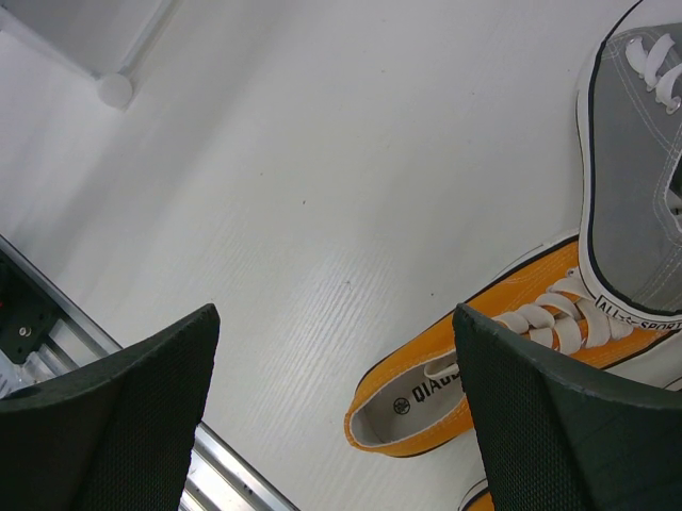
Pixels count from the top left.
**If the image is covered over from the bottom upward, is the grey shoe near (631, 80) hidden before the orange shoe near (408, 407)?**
no

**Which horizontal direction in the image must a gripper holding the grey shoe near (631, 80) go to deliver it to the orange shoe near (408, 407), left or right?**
left

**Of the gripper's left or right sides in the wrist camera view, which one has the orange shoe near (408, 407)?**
right

